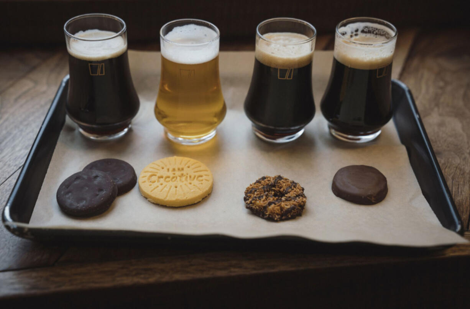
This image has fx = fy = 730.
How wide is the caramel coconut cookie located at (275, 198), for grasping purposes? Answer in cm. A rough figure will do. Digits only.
5

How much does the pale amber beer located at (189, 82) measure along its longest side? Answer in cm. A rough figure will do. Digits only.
11

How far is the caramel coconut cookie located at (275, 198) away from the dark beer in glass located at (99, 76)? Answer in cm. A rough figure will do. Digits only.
19

